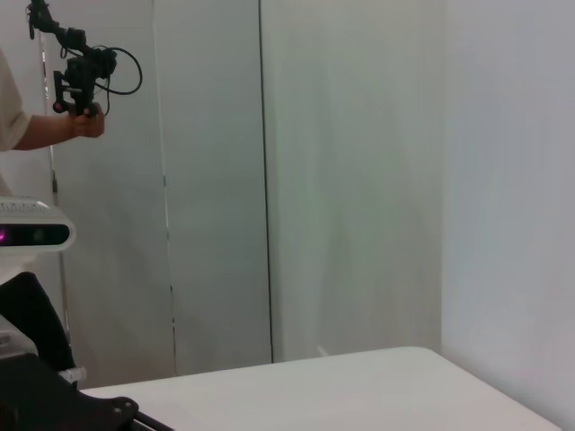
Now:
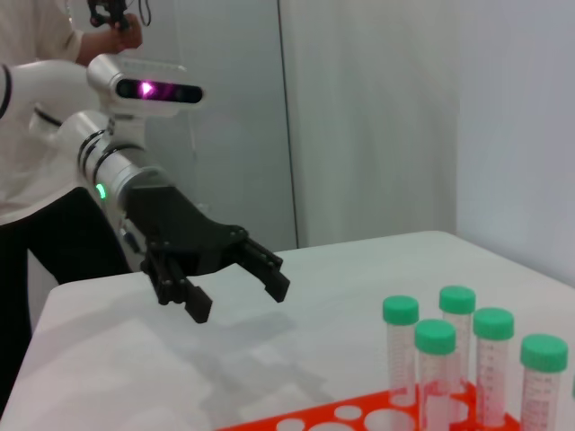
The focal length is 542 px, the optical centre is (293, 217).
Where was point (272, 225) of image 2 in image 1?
[245, 313]
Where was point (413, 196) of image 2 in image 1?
[393, 297]
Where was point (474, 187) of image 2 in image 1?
[460, 301]
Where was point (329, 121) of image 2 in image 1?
[306, 209]
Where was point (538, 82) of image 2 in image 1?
[532, 193]
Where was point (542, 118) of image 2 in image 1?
[537, 233]
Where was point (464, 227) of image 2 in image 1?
[449, 344]
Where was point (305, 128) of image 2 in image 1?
[283, 214]
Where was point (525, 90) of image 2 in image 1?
[516, 200]
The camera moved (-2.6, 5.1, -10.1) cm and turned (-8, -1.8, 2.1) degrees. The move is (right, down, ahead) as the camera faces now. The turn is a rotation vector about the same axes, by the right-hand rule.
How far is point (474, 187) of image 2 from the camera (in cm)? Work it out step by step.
Match in image 1: (460, 301)
Lens distortion: small
With the camera's turn undone = (460, 301) rotated by (8, 1.8, -2.1) degrees = (478, 219)
Shift in y = 219 - 187 = 32 px
Pixels from centre = 219 - 217 = 2 px
Depth = (focal length * move down - pixels from centre * move ahead) / shift = (542 * 5.1 - 2 * (-10.1)) / 32 = (2764.2 - (-20.2)) / 32 = 2784.4 / 32 = 87.0 cm
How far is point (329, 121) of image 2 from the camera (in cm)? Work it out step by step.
Match in image 1: (306, 209)
Lens distortion: small
With the camera's turn undone = (306, 209) rotated by (8, 1.8, -2.1) degrees = (322, 132)
Shift in y = 132 - 121 = 11 px
Pixels from centre = 132 - 217 = -85 px
Depth = (focal length * move down - pixels from centre * move ahead) / shift = (542 * 5.1 - (-85) * (-10.1)) / 11 = (2764.2 - 858.5) / 11 = 1905.7 / 11 = 173.2 cm
